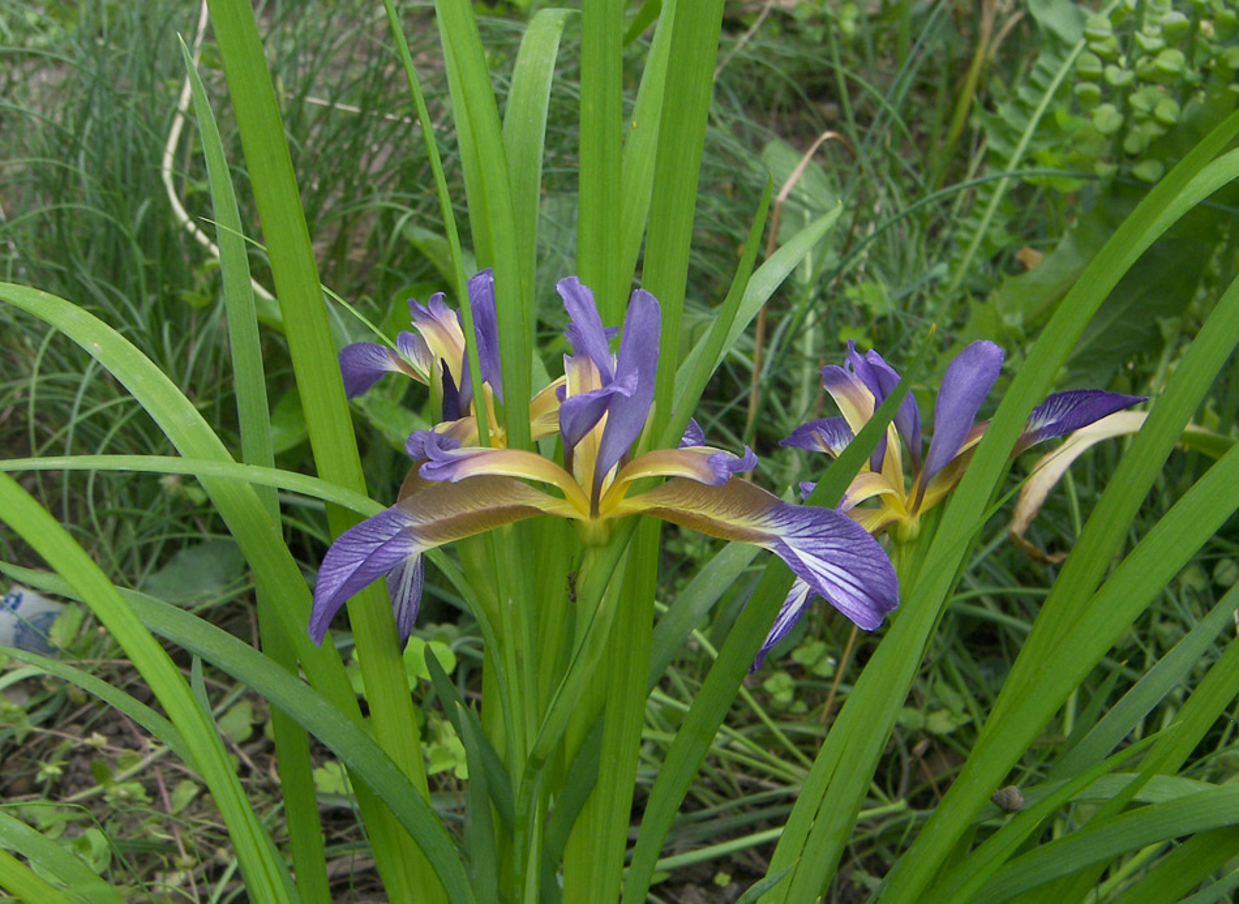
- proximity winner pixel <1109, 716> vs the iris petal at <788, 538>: the iris petal at <788, 538>
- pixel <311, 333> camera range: 264 mm
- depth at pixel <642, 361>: 242 mm
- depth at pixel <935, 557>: 273 mm
